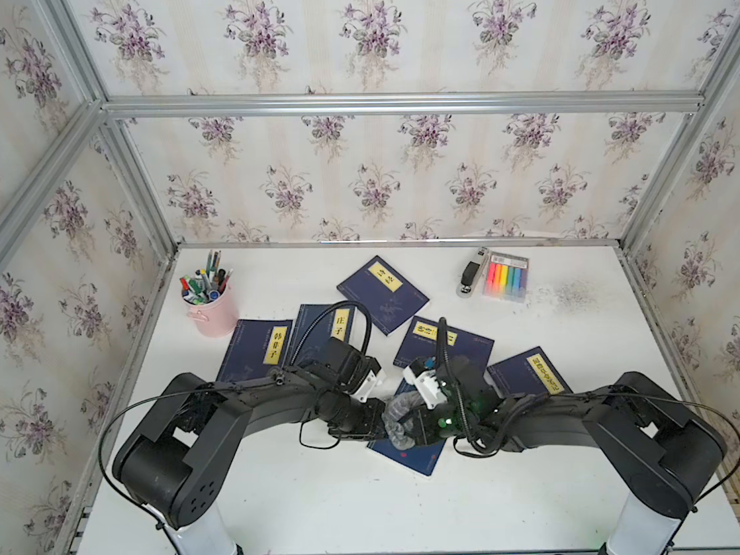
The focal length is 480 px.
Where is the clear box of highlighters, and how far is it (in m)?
(506, 276), 1.159 m
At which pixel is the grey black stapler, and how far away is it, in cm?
(471, 278), 110.1 cm
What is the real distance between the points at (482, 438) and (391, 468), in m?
0.216
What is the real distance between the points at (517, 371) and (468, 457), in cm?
27.3
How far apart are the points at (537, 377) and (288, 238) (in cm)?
70.1
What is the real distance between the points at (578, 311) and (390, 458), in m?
0.552
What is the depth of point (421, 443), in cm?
81.3
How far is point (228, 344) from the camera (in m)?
1.036
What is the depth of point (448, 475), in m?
0.861
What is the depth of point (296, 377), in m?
0.691
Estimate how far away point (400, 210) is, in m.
1.222
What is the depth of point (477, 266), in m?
1.126
